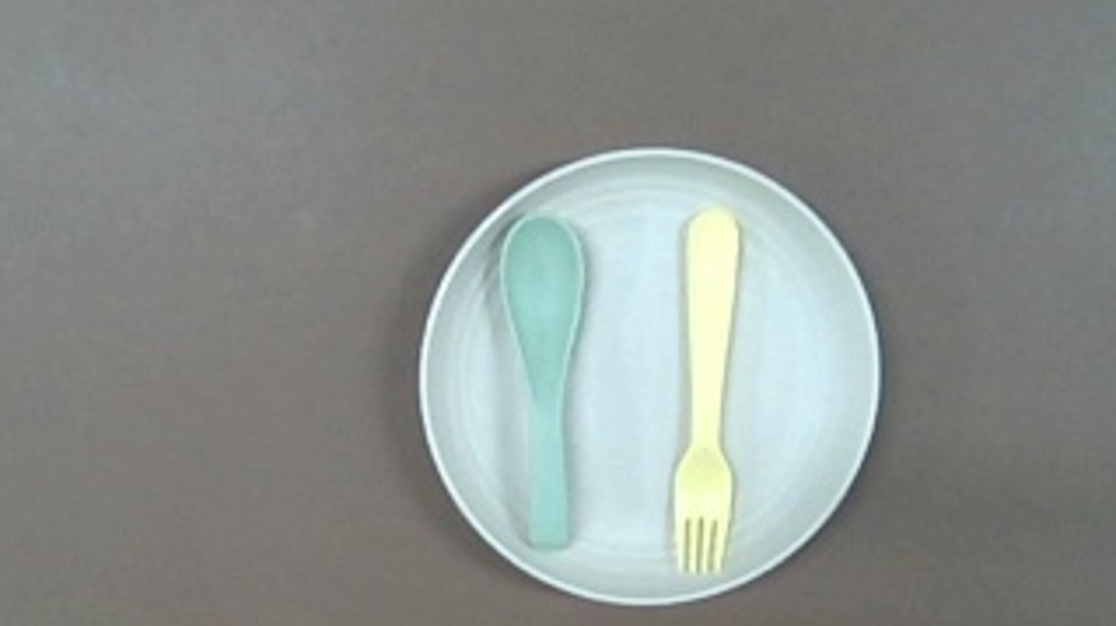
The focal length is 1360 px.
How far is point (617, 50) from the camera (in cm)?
59.9
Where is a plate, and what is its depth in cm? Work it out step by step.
Pixel: (802, 340)
Opposite edges: (421, 375), (876, 375)
Size in the image = 876 − 421 = 455 px
Real size ≈ 20.2 cm
Distance = focal length × real size ÷ size in the image = 1360 × 20.2 ÷ 455 = 60.4 cm
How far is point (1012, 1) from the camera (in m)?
0.588
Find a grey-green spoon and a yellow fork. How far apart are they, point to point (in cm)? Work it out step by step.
Grey-green spoon: pixel (540, 267), depth ≈ 59.7 cm
Yellow fork: pixel (711, 236), depth ≈ 59.8 cm
Gap in the image plane ≈ 7.7 cm
Depth gap = 59.8 − 59.7 = 0.1 cm
Straight-line distance = √(gap in the image plane² + depth gap²) = √(7.7² + 0.1²) = 7.7 cm
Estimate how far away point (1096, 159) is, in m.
0.596
